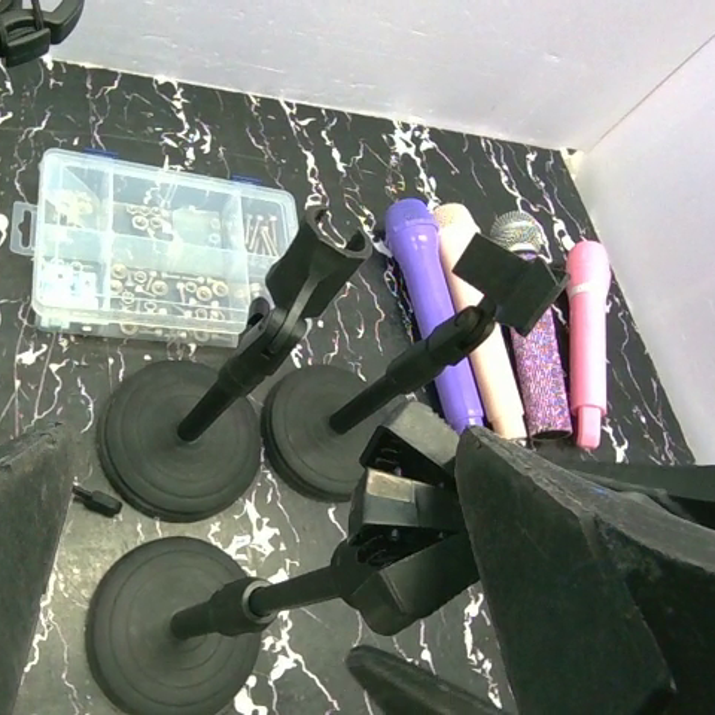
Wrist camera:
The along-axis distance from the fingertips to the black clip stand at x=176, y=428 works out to 16.6cm.
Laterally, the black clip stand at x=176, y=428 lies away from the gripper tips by 6.3cm left.
